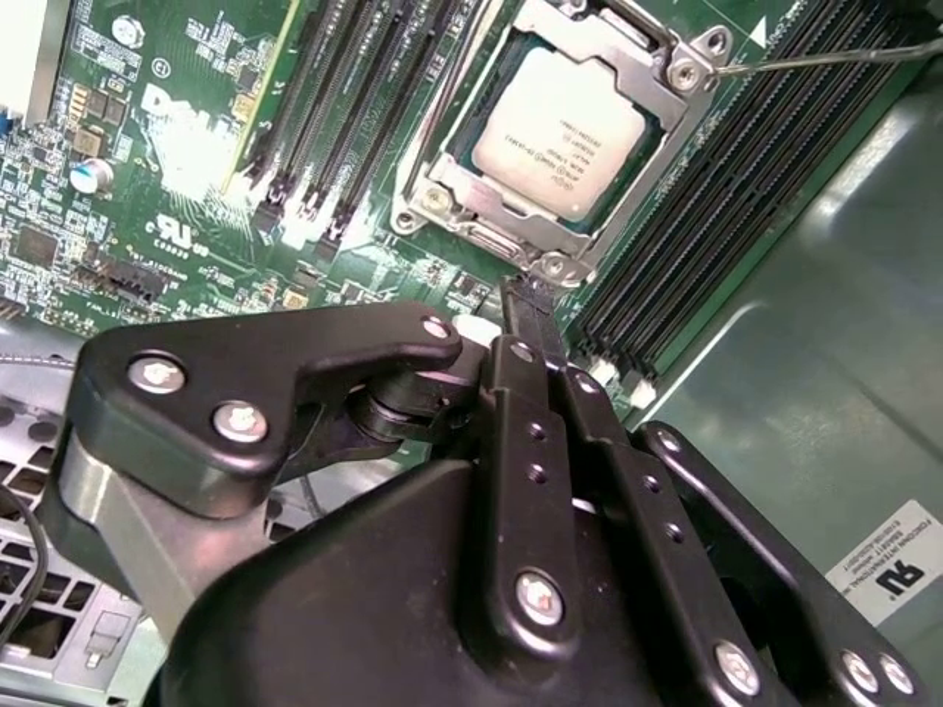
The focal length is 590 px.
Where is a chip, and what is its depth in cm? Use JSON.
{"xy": [562, 133], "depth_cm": 17.6}
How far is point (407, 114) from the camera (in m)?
0.176
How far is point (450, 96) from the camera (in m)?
0.174
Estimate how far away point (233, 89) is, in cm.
17.1
